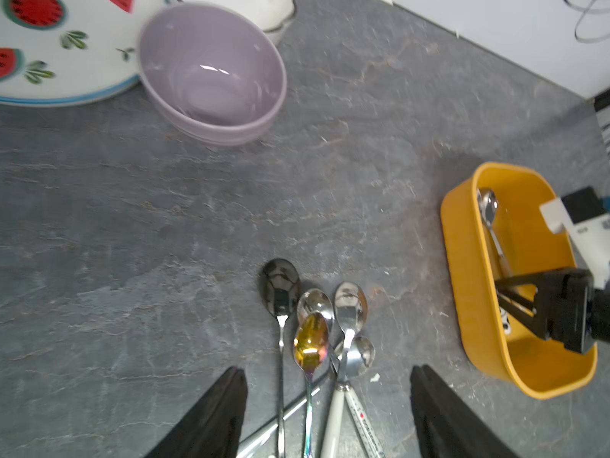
- does the loose spoons at pixel x=312, y=344 fall within 10 inches of gripper tips
Yes or no?
- yes
